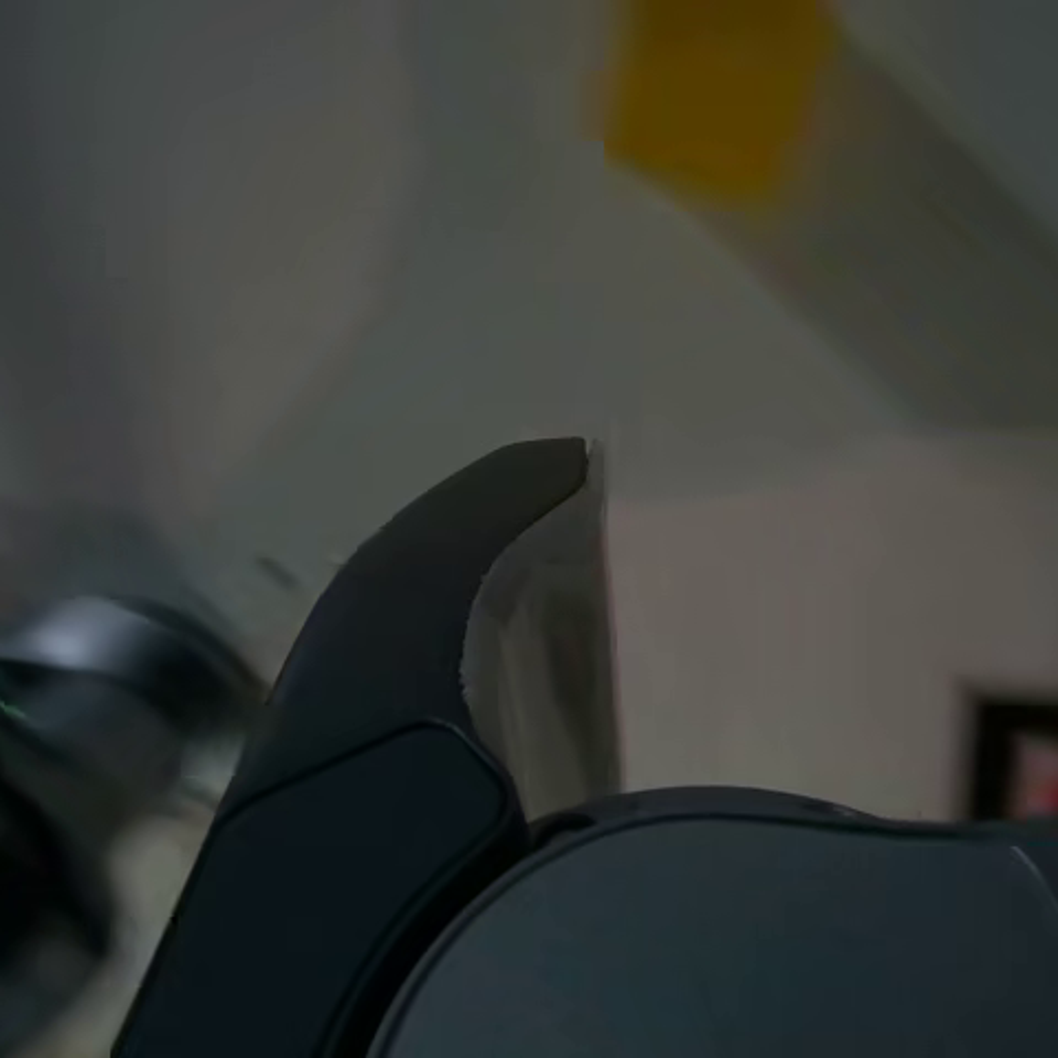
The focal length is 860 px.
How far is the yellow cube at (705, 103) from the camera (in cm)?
21.5
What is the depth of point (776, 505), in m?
0.251
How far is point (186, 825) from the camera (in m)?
0.387
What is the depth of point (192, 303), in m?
0.279
